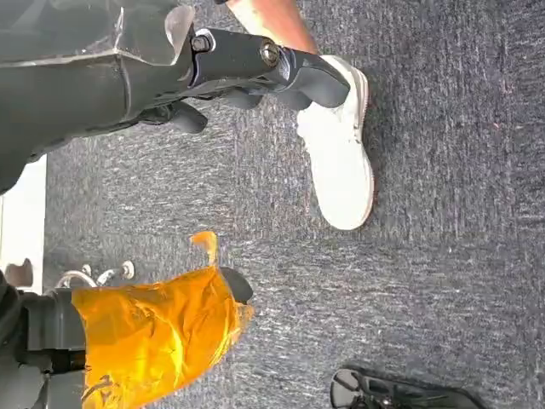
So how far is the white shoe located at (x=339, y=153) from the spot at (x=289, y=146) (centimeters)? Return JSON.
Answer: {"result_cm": 16.5}
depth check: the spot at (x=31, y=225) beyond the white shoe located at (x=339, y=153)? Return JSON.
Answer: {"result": true}
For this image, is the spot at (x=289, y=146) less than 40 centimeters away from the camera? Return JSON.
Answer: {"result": false}
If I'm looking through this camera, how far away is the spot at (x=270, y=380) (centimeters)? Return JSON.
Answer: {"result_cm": 75.5}
